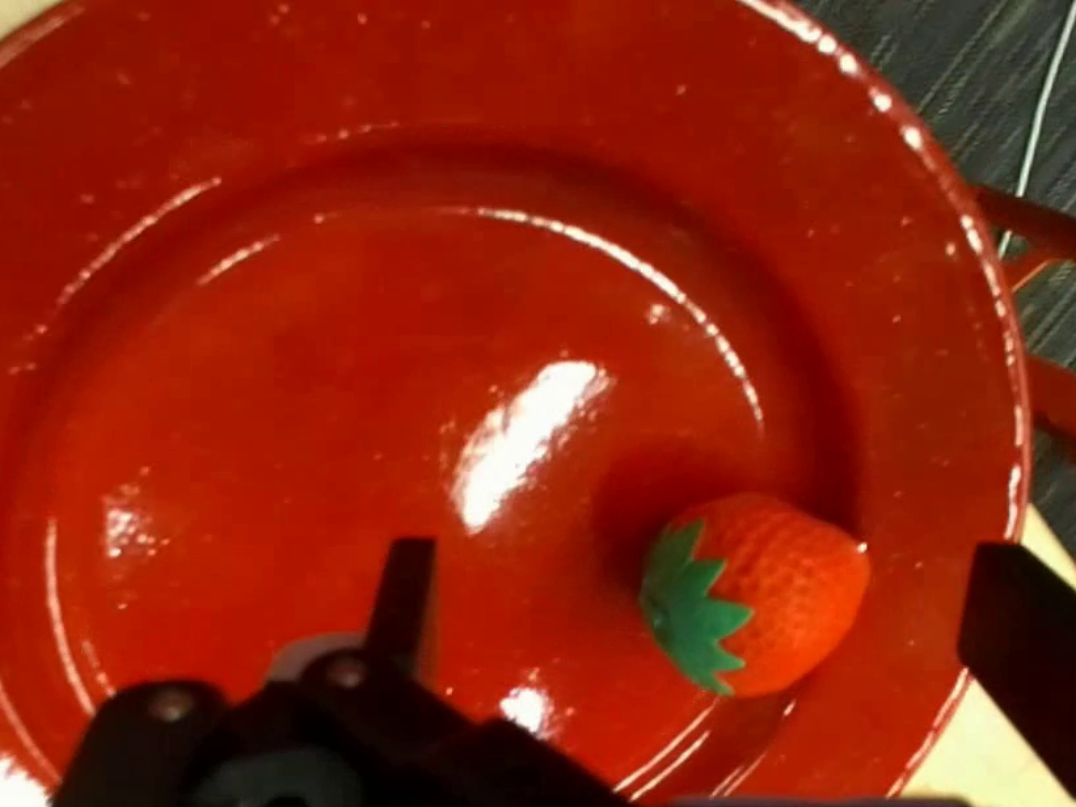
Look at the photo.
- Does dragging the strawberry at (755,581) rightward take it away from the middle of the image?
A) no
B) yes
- B
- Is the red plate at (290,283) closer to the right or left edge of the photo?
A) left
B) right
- A
